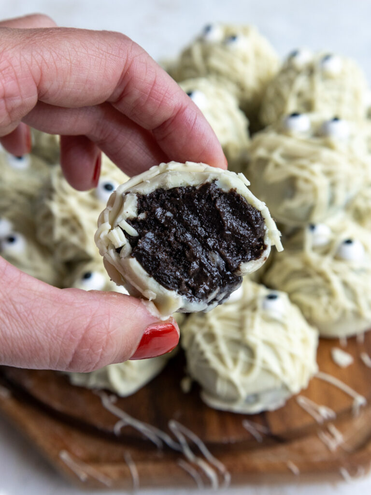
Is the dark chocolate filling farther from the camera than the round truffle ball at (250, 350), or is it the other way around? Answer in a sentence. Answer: Between the round truffle ball at (250, 350) and the dark chocolate filling, the one that lies farther from the camera is the round truffle ball.
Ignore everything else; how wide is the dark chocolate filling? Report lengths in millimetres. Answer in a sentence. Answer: Edge to edge, the dark chocolate filling spans 30 mm.
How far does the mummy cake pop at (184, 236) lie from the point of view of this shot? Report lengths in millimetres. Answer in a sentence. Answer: The mummy cake pop at (184, 236) sits 165 mm from the camera.
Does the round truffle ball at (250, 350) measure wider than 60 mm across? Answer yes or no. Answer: no
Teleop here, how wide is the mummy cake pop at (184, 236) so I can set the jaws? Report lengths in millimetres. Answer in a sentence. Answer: The physical width of the mummy cake pop at (184, 236) comes out to 39 mm.
